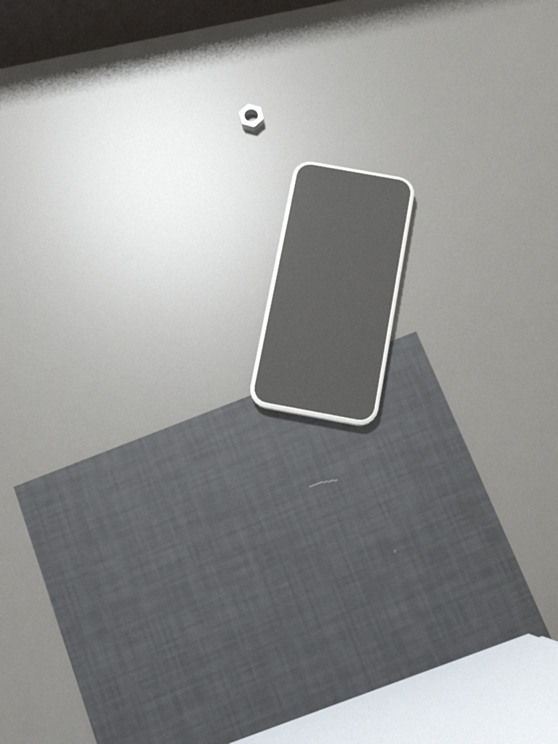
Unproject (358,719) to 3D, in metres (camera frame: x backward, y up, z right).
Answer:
(-0.382, -0.160, 0.037)

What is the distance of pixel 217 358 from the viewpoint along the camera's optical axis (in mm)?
470

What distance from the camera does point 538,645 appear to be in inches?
15.88

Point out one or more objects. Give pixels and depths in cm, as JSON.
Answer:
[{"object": "phone", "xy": [333, 294], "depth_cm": 46.8}]

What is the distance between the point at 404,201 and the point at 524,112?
9.8 centimetres

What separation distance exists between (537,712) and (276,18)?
1.360 ft

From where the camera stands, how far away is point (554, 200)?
19.25 inches

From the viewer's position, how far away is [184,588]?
44.4 cm

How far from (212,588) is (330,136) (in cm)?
27.1

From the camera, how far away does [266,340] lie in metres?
0.463

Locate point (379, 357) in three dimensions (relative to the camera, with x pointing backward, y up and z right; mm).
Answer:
(-461, 8, 56)

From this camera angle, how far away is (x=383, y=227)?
1.563 ft

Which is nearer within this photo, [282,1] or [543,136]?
[543,136]

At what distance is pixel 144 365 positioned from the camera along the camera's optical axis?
470 mm

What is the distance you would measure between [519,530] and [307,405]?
0.133m

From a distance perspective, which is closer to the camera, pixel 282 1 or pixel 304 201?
pixel 304 201

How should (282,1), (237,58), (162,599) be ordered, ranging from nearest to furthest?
(162,599), (237,58), (282,1)

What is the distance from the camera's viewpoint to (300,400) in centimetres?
45.6
